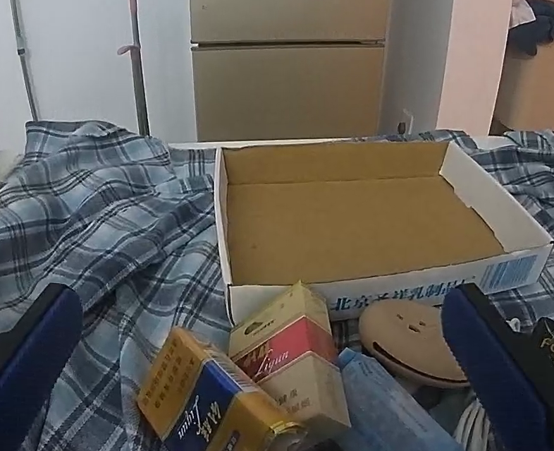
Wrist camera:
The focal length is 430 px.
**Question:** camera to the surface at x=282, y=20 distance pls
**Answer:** 100.3 cm

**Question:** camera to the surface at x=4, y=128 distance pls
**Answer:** 152.4 cm

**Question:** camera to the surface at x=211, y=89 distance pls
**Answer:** 108.5 cm

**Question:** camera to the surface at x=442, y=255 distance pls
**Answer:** 33.4 cm

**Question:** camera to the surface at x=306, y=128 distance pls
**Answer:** 118.7 cm

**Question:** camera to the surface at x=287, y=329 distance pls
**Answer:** 21.4 cm

